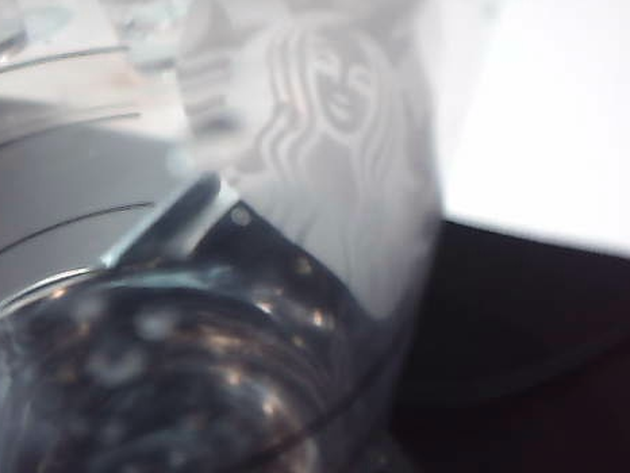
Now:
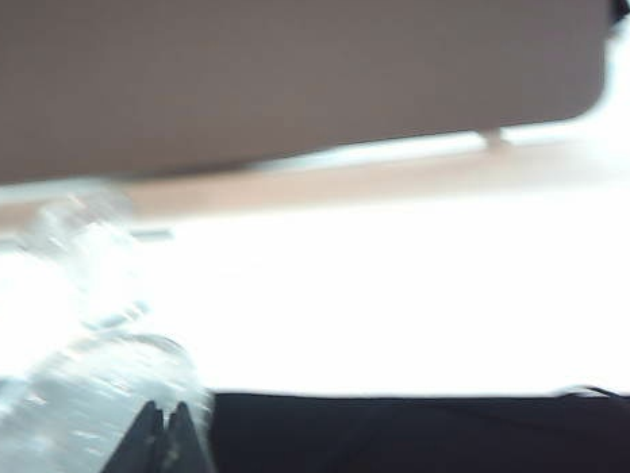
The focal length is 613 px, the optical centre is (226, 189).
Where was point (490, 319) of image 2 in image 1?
out of view
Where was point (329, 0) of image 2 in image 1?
out of view
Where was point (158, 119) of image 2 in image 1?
out of view
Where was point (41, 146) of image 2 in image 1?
out of view
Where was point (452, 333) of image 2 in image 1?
out of view
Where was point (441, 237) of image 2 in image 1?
out of view
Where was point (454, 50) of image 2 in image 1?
out of view
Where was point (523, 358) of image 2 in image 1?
out of view
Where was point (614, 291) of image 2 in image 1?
out of view
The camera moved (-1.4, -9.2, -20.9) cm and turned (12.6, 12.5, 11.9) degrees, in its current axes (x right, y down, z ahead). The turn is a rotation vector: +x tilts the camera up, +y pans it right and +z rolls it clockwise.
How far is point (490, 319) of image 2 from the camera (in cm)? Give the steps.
Match in image 1: out of view, so can't triangulate
Depth by eye ~ 43.4 cm
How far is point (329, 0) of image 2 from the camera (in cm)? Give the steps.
Match in image 1: out of view, so can't triangulate
Depth by eye ~ 60.9 cm
